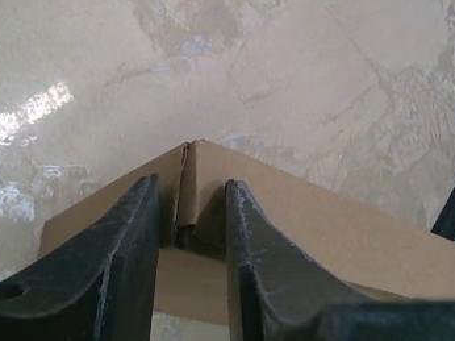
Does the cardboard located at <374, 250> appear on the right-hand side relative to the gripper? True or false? True.
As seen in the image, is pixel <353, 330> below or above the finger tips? Below.
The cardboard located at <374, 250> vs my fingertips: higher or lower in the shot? Lower.
